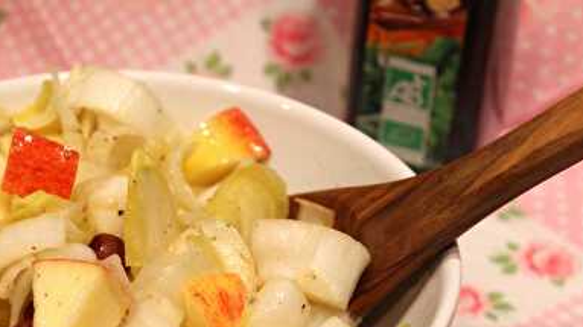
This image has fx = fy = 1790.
Operator: Measure the width of the chopped endive @ (148, 212) from the image.
Robot: 0.015 metres
Operator: Give me the depth of the endive salad @ (121, 273).
Robot: 0.489 metres
Operator: Can you tell how far the apple chunk @ (73, 307) is from the camera?
Robot: 0.473 metres
